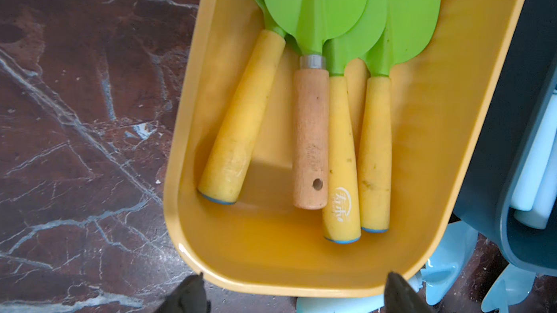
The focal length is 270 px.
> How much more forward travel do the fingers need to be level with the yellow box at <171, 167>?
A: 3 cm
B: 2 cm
A
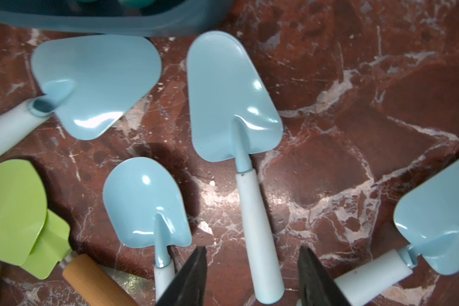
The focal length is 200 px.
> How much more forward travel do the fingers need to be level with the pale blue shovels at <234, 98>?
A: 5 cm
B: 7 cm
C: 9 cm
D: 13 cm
C
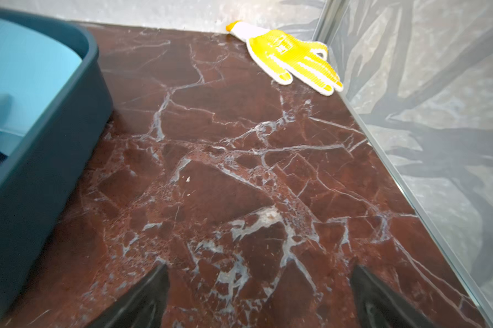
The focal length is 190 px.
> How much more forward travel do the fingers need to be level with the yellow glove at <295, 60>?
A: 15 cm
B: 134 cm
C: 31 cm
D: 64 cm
C
